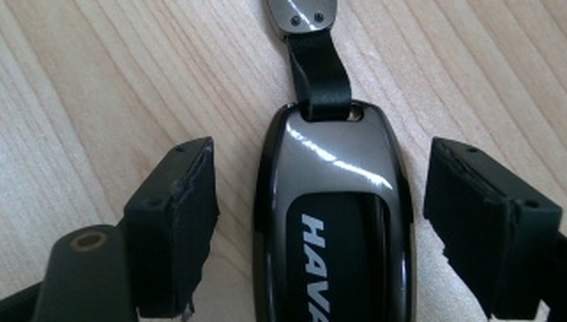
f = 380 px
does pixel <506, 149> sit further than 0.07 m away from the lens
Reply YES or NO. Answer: YES.
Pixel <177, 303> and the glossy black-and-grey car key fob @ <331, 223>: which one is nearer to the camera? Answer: pixel <177, 303>
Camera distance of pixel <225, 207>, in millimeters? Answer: 110
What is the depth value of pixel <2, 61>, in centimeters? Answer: 11.0
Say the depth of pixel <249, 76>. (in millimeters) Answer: 113
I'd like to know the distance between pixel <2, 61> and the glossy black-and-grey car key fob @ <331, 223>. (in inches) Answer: 4.1
